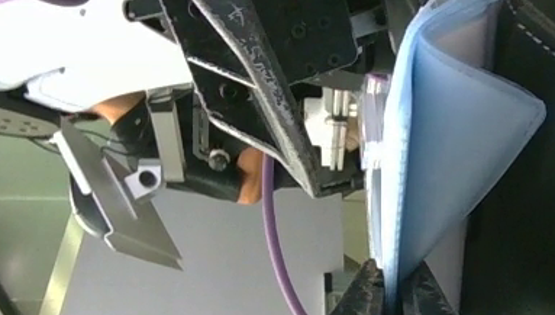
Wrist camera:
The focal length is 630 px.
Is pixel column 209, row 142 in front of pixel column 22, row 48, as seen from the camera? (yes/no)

no

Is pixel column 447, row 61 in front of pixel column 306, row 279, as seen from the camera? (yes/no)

yes

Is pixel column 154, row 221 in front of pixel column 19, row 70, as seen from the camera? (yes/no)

no

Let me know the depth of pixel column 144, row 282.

2547 mm

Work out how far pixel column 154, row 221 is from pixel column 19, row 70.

590 mm

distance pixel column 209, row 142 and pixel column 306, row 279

1596 mm

